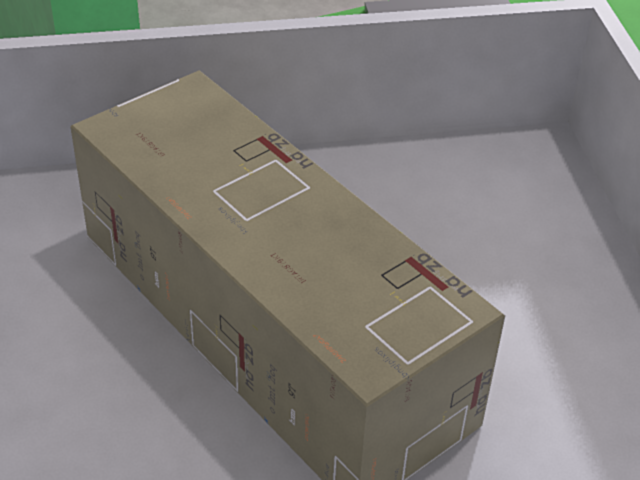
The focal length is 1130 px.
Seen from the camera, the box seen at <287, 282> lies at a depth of 42.5 cm.
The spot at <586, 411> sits 47.2 cm from the camera.
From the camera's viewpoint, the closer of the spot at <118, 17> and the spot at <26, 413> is the spot at <26, 413>.
